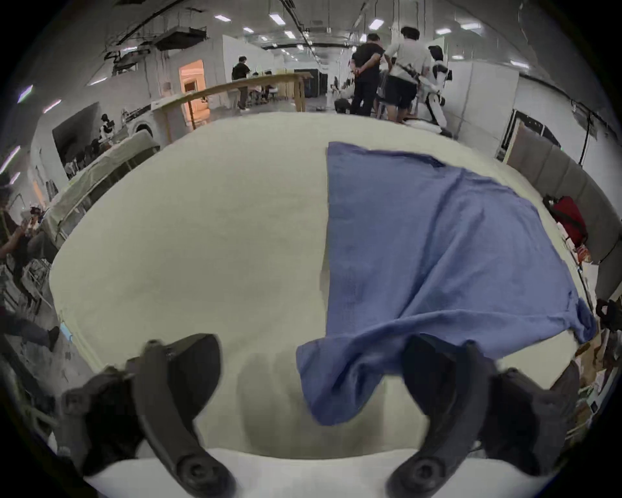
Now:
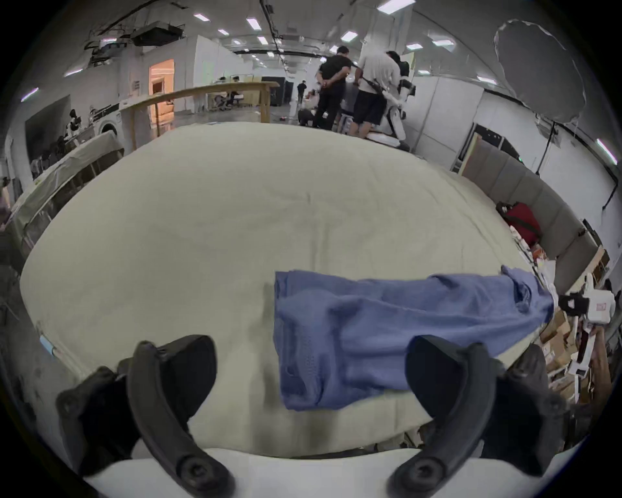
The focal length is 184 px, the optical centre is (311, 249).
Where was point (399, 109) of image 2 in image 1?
[438, 95]
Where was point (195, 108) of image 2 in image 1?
[230, 103]
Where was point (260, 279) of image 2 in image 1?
[282, 271]
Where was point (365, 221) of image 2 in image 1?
[405, 209]
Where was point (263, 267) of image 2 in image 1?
[287, 259]
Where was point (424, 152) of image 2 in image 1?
[466, 139]
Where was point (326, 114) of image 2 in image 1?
[362, 102]
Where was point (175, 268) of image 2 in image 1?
[197, 258]
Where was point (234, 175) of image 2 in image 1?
[265, 163]
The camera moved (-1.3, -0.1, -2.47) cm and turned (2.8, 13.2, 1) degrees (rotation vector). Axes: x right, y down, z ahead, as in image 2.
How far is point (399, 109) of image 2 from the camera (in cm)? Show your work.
Same point in image 1: (438, 95)
Lens distortion: too large to triangulate
Depth ≈ 184.8 cm
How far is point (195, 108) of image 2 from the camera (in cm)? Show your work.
Same point in image 1: (230, 103)
Lens distortion: too large to triangulate
Depth ≈ 410.8 cm
